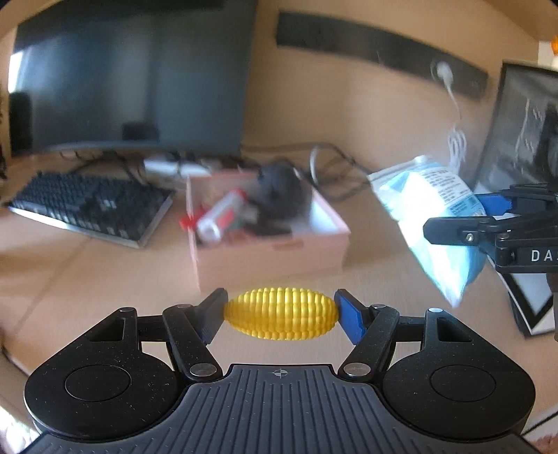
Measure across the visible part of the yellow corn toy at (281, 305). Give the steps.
Real size ≈ 2.7 cm
Opposite edges: (281, 287), (281, 340)
Size in the image = 340 - 287 = 53 px
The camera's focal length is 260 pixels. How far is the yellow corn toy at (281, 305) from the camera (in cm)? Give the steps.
Distance = focal length · real size / size in the image = 260 · 2.7 / 53 = 13.2 cm
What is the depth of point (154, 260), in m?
0.334
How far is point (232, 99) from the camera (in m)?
0.401
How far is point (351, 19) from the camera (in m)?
0.387
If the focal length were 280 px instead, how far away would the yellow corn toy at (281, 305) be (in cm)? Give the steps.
Distance = focal length · real size / size in the image = 280 · 2.7 / 53 = 14.3 cm
